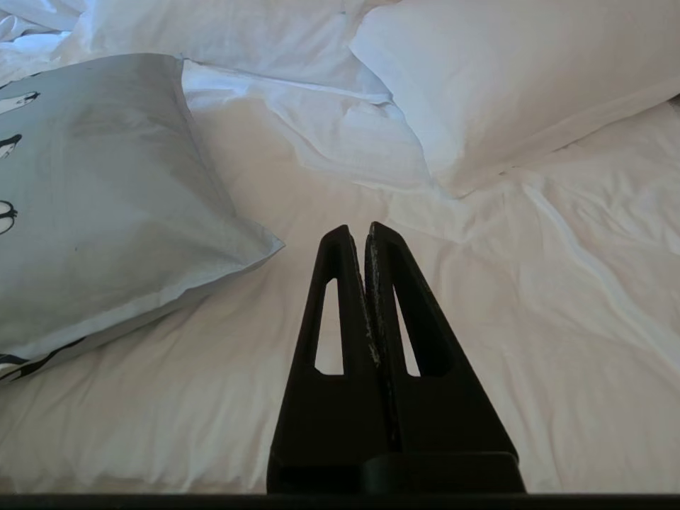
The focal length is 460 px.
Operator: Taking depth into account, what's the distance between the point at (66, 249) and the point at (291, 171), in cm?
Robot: 37.3cm
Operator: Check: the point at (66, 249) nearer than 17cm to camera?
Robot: no
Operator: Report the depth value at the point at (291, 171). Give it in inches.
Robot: 27.7in
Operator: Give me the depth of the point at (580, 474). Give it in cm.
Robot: 39.0cm
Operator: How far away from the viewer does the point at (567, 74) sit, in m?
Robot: 0.685m
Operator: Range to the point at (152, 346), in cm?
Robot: 46.5cm
